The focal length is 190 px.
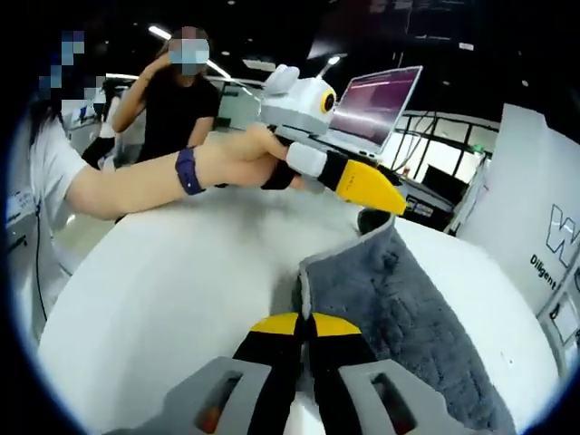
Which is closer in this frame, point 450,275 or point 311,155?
point 311,155

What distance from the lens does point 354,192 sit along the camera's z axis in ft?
0.449

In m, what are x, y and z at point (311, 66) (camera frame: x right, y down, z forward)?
(0.239, -4.143, 3.681)

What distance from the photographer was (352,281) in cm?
18.6

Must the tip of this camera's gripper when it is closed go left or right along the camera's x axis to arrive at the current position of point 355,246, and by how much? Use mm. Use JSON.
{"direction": "right", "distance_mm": 42}

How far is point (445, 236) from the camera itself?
526 mm

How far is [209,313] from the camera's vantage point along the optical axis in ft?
0.397

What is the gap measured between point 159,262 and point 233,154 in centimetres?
13.1

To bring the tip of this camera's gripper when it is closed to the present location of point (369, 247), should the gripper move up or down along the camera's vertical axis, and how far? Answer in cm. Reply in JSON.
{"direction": "up", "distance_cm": 3.3}

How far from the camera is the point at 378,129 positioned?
335 millimetres

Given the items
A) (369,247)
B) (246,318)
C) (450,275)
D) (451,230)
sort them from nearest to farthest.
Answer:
(246,318) < (369,247) < (450,275) < (451,230)

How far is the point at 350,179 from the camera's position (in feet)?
0.440

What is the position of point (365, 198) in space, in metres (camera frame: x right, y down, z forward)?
(0.047, -0.022, 0.136)

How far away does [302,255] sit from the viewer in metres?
0.218

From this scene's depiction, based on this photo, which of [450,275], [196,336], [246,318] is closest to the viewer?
[196,336]

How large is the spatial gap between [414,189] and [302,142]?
199.9cm

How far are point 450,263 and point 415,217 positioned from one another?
6.215 ft

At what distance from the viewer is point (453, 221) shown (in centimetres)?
182.1

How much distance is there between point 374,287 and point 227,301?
0.456ft

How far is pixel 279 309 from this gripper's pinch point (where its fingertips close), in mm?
37

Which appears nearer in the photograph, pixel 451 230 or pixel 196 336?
pixel 196 336

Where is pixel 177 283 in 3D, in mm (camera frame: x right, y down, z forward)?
(-103, 46, 130)

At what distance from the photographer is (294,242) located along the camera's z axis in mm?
235

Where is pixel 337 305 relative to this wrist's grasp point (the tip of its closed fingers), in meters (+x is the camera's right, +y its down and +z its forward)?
(0.021, 0.016, 0.035)

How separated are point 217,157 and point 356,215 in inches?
11.44

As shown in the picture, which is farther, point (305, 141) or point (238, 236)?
point (238, 236)

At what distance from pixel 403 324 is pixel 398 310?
1.6 centimetres
